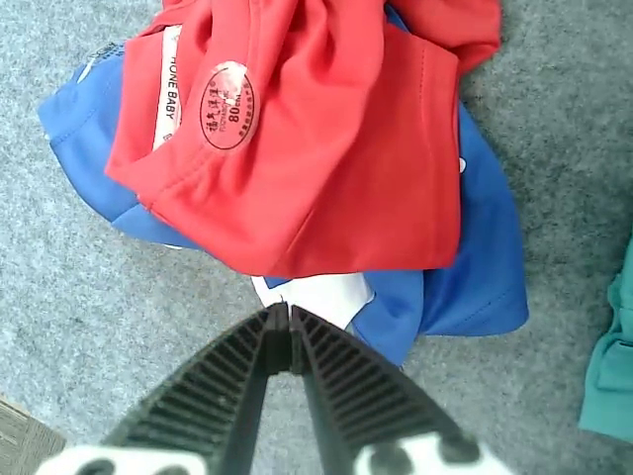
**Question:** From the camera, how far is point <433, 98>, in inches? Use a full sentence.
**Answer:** The depth of point <433, 98> is 8 inches.

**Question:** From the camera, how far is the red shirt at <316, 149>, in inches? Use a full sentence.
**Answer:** The depth of the red shirt at <316, 149> is 7 inches.

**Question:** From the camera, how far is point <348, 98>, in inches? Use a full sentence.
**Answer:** The depth of point <348, 98> is 7 inches.

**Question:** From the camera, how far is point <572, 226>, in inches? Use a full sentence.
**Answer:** The depth of point <572, 226> is 10 inches.

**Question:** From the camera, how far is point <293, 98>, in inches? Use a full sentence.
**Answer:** The depth of point <293, 98> is 7 inches.

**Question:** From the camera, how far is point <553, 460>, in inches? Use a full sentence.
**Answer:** The depth of point <553, 460> is 10 inches.

